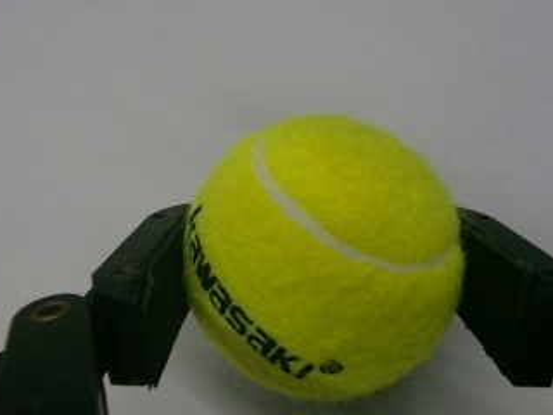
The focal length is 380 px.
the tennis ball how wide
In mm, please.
~58 millimeters.
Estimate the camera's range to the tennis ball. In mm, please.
~66 millimeters.
